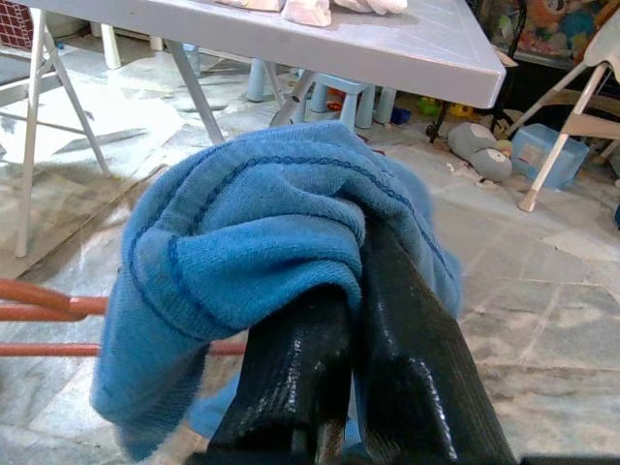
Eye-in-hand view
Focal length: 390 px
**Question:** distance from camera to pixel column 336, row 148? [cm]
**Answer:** Depth: 7.7 cm.

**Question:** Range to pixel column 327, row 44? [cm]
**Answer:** Its depth is about 46.1 cm.

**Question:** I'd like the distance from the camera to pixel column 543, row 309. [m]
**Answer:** It's 1.199 m away.

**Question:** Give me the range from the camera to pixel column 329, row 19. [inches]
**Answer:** About 19.3 in.

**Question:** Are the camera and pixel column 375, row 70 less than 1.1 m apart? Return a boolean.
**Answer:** True

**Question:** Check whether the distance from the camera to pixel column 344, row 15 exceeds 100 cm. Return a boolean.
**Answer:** False

